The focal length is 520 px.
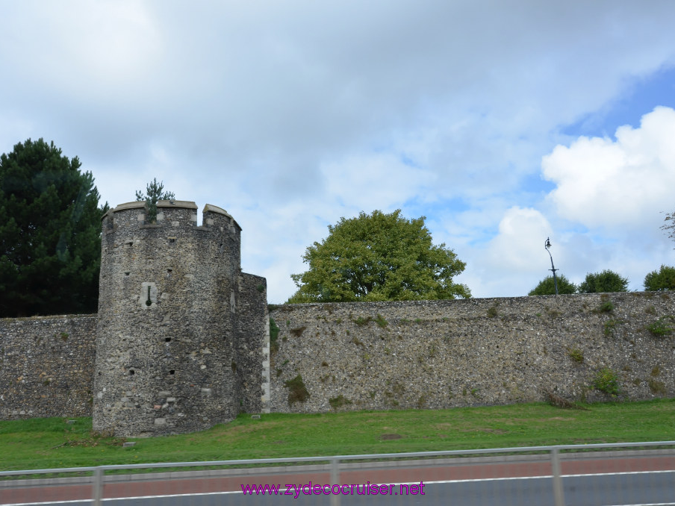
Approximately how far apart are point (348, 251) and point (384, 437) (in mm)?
22837

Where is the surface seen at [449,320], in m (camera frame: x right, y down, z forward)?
(5.00, 3.01, 23.22)

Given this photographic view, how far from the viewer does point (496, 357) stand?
22810 millimetres

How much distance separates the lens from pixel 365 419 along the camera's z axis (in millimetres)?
19790

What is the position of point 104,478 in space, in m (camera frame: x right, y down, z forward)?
(-2.86, 2.76, 6.35)

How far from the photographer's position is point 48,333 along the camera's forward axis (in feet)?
70.6

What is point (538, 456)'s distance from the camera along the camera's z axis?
676cm

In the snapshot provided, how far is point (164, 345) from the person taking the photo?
1831cm

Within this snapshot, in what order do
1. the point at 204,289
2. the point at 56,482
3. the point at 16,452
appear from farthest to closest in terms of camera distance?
1. the point at 204,289
2. the point at 16,452
3. the point at 56,482

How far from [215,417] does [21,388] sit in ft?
28.3

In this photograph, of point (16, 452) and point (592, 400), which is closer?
point (16, 452)

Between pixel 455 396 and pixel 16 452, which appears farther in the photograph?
pixel 455 396

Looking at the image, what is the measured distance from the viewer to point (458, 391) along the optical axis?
22.3m

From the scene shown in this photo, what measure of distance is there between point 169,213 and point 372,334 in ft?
32.8

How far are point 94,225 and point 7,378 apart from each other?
1327 cm

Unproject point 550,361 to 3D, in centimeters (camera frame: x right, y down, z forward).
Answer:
(928, 474, 2277)

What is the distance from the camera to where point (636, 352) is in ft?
75.9

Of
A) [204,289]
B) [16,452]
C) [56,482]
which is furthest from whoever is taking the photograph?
[204,289]

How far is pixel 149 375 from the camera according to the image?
18.0 metres

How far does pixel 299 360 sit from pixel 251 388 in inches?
92.1

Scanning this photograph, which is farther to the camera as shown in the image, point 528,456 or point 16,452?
point 16,452

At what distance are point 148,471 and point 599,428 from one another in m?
15.5

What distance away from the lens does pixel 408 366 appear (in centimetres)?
2251
